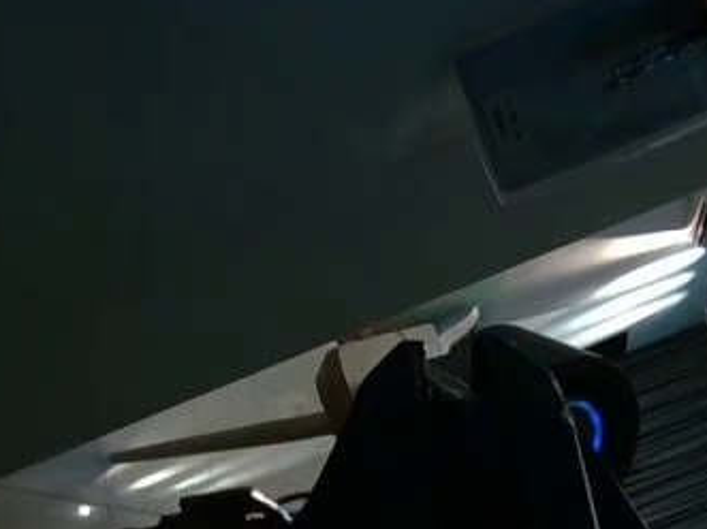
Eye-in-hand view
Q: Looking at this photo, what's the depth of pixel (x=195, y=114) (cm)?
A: 24.7
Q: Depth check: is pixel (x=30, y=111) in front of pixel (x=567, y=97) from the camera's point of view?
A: Yes
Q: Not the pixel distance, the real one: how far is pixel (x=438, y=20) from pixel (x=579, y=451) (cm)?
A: 18.6
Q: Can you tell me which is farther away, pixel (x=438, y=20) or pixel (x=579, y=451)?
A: pixel (x=438, y=20)
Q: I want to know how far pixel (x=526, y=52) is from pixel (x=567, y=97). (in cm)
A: 2.1
